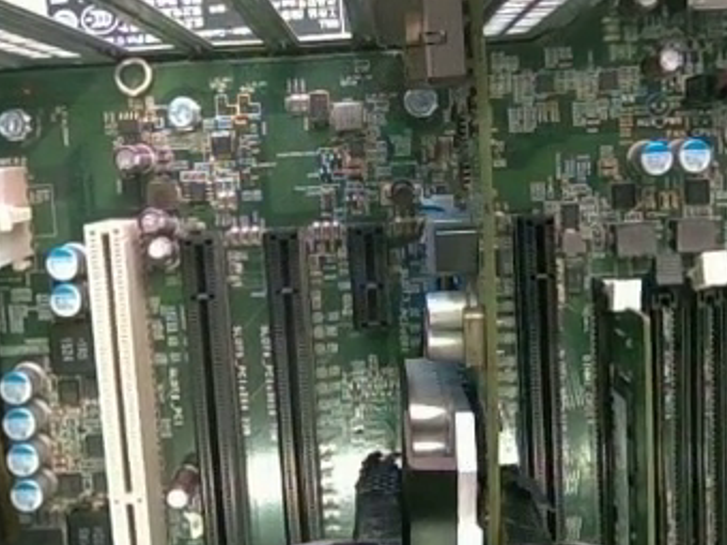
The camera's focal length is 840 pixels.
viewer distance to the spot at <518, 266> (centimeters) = 20.9
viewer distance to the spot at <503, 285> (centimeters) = 20.9
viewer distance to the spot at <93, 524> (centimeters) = 22.0
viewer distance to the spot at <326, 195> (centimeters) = 20.9
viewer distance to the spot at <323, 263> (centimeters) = 21.2
